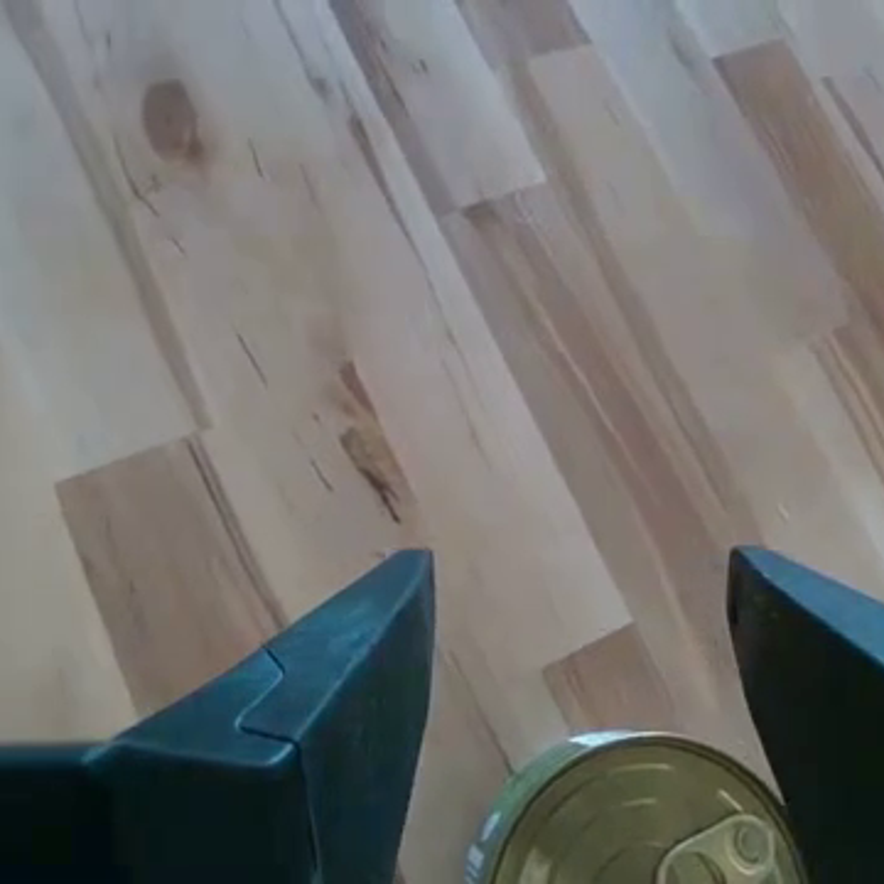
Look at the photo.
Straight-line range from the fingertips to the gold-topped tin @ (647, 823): 0.109 meters.
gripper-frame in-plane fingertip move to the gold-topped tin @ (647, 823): Right by 0.020 meters / down by 0.095 meters.
